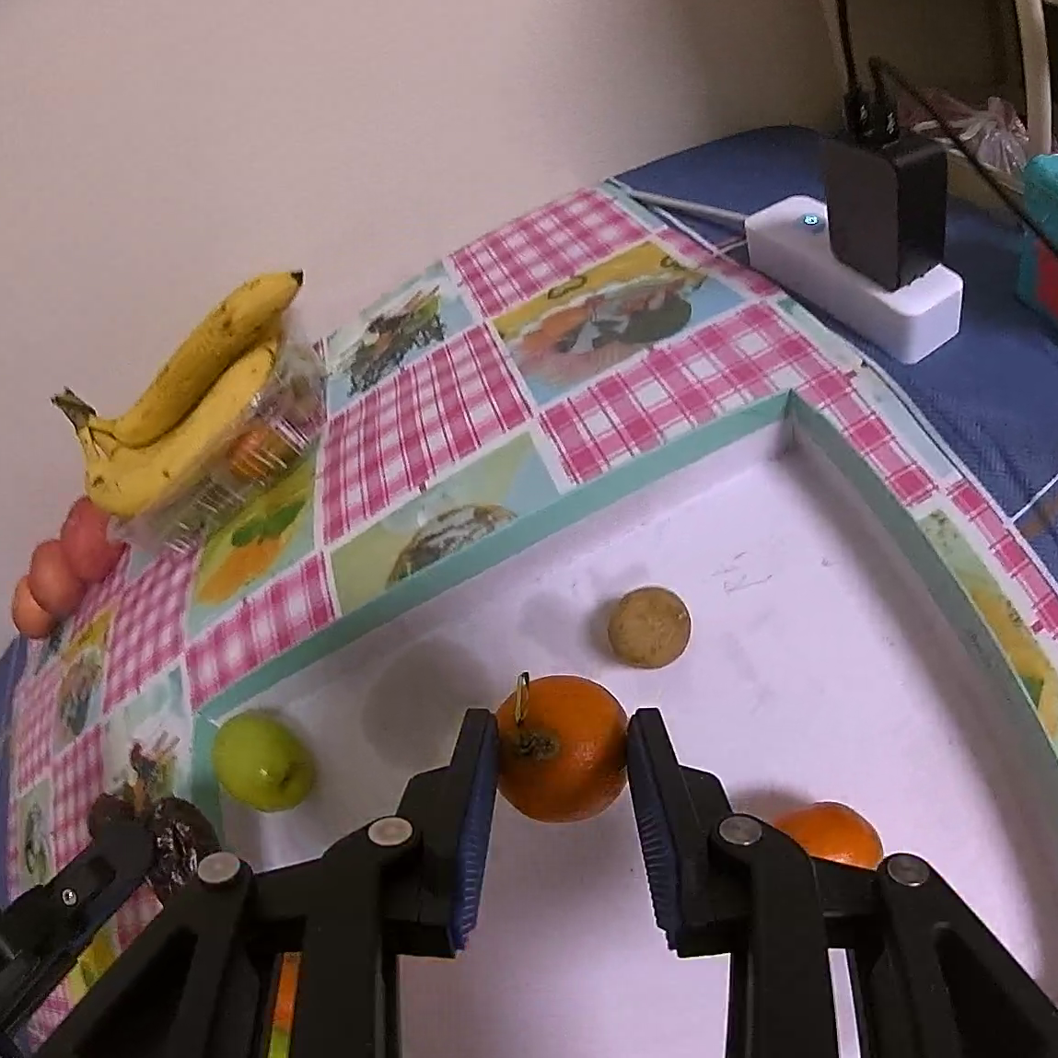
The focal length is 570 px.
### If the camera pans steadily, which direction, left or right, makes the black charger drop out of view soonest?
left

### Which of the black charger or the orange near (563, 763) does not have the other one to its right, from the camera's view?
the black charger

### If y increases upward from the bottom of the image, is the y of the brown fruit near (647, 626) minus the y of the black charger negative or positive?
negative

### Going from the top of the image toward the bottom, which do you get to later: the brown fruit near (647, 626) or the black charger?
the brown fruit

